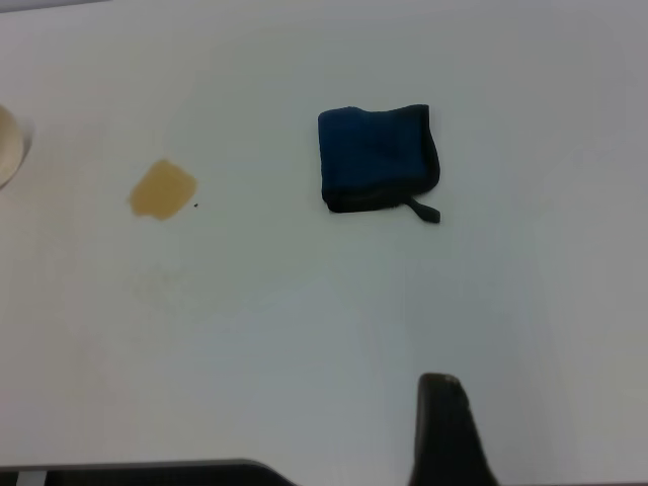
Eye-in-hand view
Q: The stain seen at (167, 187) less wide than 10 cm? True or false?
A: True.
